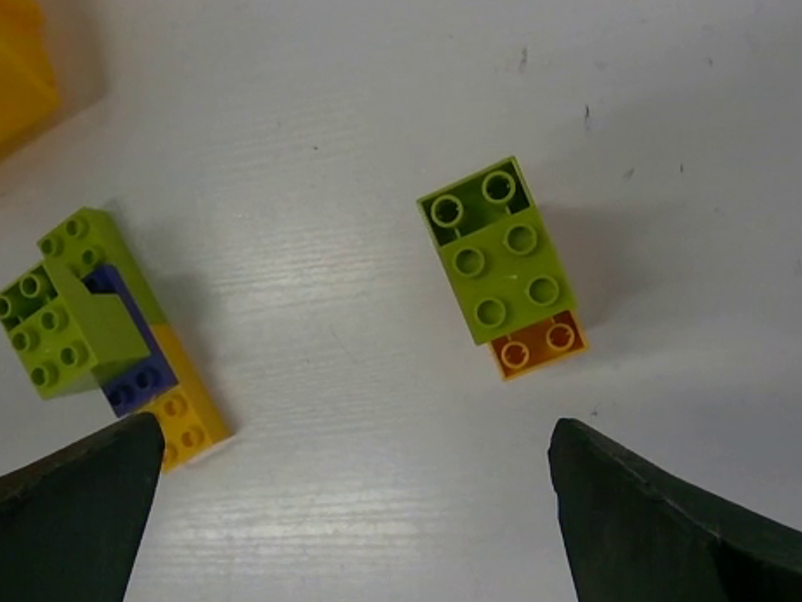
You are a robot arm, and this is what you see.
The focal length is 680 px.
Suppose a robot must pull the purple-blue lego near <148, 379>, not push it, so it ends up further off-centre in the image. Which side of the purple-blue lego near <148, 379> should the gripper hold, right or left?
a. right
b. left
b.
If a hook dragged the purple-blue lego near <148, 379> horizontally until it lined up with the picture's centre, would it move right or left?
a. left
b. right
b.
